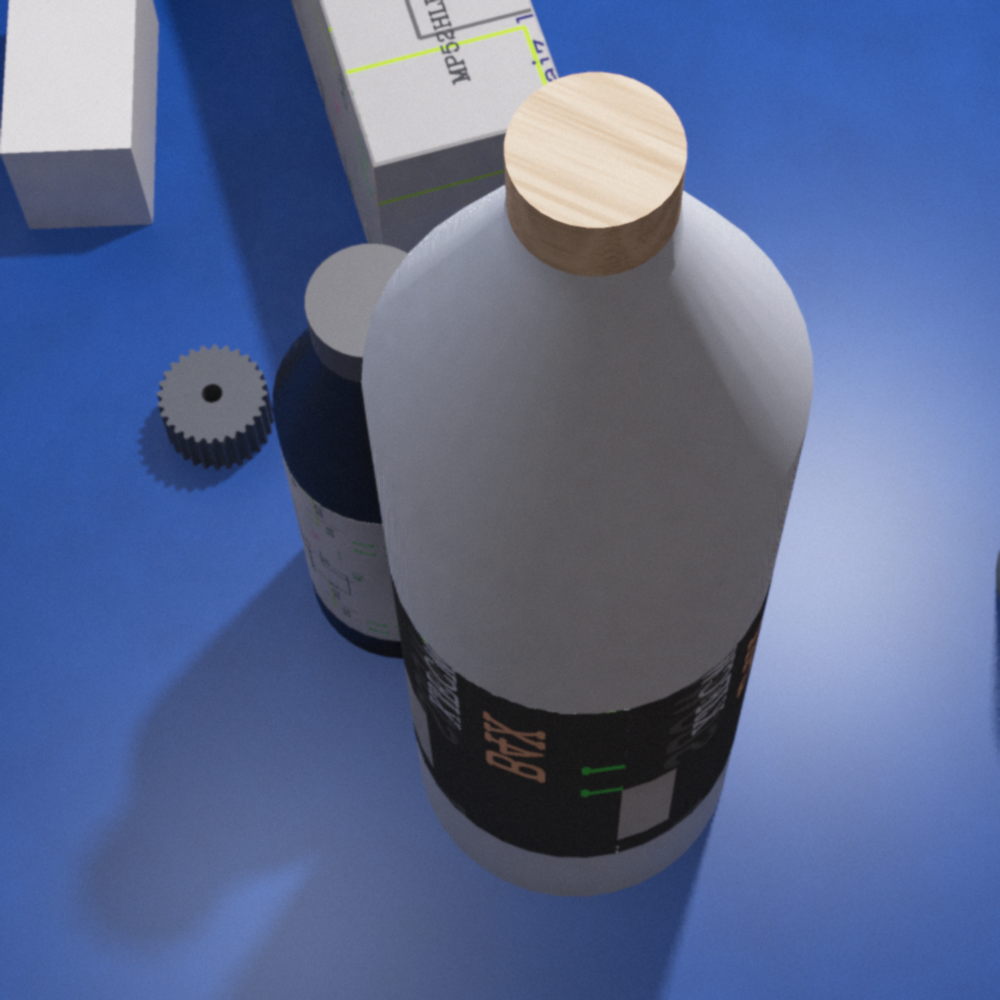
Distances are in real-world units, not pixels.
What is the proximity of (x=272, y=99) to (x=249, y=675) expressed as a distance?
0.198m

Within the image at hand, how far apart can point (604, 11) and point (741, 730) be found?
0.824 ft

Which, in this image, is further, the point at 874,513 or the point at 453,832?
the point at 874,513

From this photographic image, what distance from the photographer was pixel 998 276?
0.730 metres

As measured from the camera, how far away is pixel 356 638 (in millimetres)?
676

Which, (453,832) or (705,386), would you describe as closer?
(705,386)

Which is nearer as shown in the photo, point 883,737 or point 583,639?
point 583,639

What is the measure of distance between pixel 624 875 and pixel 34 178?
0.909 feet

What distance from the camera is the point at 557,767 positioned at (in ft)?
1.789

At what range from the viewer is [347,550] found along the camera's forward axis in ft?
2.011

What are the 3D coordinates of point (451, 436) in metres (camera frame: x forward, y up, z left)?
(0.432, 0.012, 0.009)

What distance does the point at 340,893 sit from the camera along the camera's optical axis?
653 millimetres

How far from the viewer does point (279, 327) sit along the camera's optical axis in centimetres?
72.6

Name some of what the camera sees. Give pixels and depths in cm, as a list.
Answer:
- gear (215, 407): 69.4 cm

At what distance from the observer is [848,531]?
2.280ft

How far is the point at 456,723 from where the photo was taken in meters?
0.550

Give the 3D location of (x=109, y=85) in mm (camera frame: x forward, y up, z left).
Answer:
(711, 126, 118)

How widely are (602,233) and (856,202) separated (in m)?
0.376
